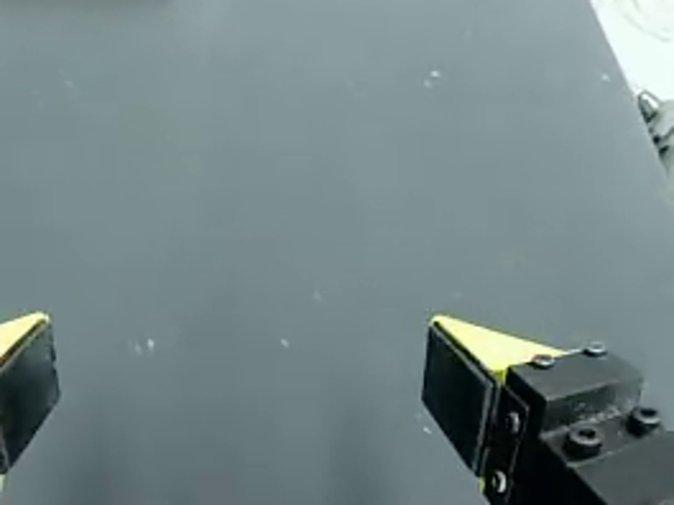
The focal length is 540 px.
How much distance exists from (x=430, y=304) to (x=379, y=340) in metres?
0.03

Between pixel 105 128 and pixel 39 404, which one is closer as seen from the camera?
pixel 39 404

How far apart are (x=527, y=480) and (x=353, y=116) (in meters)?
0.23

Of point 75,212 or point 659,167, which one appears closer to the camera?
point 75,212

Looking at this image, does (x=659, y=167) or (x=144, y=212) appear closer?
(x=144, y=212)

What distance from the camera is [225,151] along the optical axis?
0.26m

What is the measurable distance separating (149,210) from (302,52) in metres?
0.13

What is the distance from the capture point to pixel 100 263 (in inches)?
8.93

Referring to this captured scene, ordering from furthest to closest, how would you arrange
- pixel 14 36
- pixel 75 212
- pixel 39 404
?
pixel 14 36, pixel 75 212, pixel 39 404

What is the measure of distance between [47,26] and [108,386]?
0.724ft

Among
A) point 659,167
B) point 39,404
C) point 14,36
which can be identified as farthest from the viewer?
point 659,167

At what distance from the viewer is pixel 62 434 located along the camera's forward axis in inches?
7.70

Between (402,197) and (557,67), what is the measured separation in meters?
0.16

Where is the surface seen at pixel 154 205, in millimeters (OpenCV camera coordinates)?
(-85, -21, 242)

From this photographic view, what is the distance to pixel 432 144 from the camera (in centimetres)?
28.0

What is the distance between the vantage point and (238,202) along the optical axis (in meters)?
0.25

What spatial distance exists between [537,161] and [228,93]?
175mm

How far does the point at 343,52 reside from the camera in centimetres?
29.7

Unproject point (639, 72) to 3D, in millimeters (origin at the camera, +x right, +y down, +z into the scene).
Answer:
(983, -500, 1455)

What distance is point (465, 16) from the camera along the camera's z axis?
32.6 centimetres

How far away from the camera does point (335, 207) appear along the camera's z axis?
257mm

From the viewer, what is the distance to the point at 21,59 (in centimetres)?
26.1

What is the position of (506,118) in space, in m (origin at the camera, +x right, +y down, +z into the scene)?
(0.100, -0.073, 0.296)
